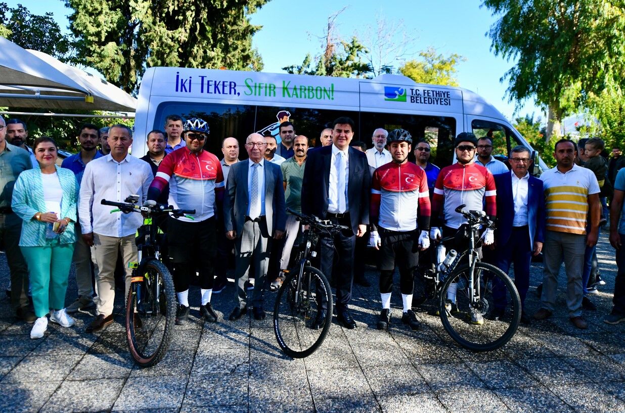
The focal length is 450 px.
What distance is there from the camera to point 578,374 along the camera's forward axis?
3.65 m

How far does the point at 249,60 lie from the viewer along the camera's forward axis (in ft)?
90.2

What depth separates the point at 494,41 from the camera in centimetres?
2139

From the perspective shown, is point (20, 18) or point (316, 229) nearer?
point (316, 229)

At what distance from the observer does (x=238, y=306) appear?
4.77 metres

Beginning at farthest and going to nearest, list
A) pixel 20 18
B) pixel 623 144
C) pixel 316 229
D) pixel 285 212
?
pixel 20 18 > pixel 623 144 > pixel 285 212 > pixel 316 229

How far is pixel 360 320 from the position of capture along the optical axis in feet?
15.8

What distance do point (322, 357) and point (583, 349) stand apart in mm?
2436

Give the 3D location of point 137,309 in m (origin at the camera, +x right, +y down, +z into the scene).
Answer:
(-1.43, 0.84, 3.70)

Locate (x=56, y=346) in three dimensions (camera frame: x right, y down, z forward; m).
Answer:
(-2.23, 1.22, 3.96)

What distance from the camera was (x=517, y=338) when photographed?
4387 mm

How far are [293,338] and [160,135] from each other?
2982 millimetres

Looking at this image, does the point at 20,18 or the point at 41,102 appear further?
the point at 20,18

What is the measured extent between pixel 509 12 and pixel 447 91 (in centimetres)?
1590

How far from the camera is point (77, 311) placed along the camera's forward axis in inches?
191

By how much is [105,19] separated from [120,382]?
21.5 meters

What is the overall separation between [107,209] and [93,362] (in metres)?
1.44

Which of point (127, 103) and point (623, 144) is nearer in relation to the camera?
point (127, 103)

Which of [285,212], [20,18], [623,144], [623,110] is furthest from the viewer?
[20,18]

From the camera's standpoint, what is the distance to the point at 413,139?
7367 mm

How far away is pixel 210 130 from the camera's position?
22.5ft

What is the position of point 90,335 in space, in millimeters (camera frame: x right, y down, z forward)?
(-2056, 1198, 4199)

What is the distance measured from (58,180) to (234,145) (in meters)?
1.87
